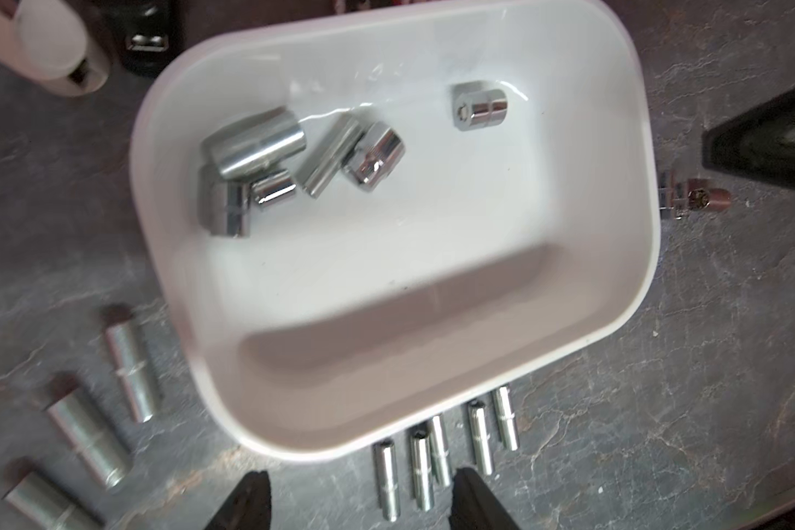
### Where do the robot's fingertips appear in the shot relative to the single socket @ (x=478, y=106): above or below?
below

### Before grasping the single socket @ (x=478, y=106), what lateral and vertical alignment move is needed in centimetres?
right: 7.2 and up: 7.5

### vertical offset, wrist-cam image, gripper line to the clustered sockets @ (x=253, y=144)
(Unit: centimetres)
up: 6.1

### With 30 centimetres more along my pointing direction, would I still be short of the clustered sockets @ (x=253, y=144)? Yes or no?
no

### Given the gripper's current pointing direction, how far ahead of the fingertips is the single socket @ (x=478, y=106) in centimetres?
18.0

